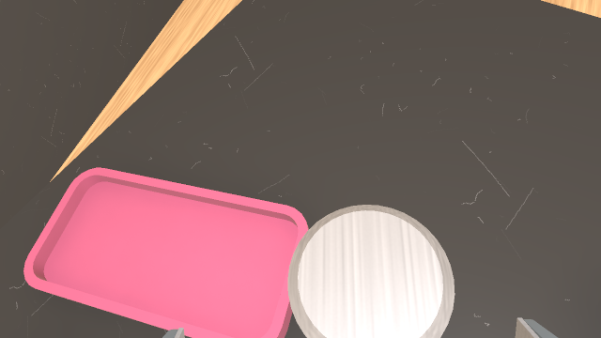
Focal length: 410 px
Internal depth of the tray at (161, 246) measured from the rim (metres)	0.01 m
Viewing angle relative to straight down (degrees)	31 degrees
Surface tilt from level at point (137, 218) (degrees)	0 degrees
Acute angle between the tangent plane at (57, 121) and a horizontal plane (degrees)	90 degrees
